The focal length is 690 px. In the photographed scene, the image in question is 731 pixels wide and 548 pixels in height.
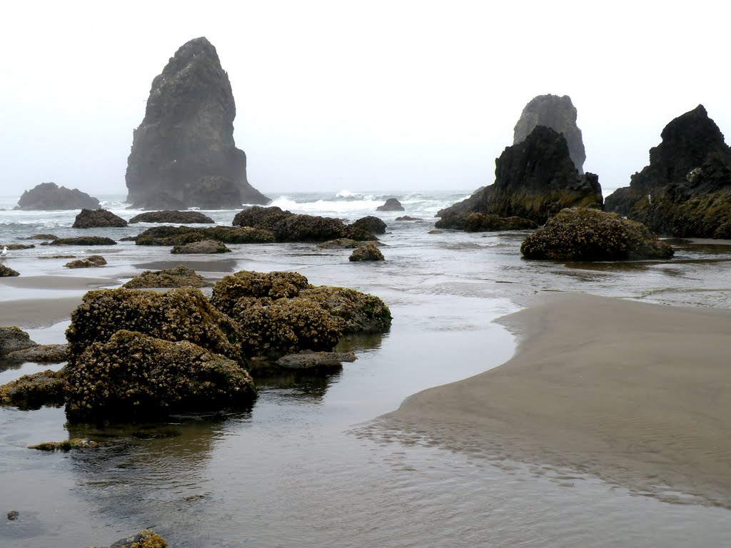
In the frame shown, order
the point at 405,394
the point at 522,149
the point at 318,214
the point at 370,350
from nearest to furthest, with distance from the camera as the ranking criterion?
the point at 405,394 → the point at 370,350 → the point at 522,149 → the point at 318,214

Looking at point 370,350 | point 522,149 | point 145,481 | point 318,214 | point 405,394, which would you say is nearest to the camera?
point 145,481

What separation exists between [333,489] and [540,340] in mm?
4034

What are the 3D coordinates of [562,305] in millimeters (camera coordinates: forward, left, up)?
(8914, -2552, -401)

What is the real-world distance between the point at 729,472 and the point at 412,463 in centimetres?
158

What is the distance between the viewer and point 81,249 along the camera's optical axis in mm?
23812

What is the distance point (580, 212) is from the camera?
18359 mm

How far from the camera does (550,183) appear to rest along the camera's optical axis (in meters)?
37.3

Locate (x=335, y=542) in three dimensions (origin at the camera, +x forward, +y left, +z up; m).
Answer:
(2.85, 0.12, -1.11)

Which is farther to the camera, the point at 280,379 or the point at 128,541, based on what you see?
the point at 280,379

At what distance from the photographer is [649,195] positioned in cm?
3148

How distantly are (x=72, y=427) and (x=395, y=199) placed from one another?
64643 mm

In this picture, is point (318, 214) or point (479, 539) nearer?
point (479, 539)

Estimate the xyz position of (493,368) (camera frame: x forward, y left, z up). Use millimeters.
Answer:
(5789, -1076, -794)

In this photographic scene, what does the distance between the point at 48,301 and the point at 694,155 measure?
3305 cm

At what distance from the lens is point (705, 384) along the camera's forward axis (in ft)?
16.0

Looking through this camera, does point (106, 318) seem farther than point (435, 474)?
Yes

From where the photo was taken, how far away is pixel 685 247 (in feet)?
66.8

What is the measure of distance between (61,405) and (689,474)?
414cm

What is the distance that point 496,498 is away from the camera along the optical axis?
10.7 ft

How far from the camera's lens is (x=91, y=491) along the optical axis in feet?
11.2

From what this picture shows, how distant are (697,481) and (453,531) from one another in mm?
1313

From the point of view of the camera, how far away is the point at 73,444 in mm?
4062
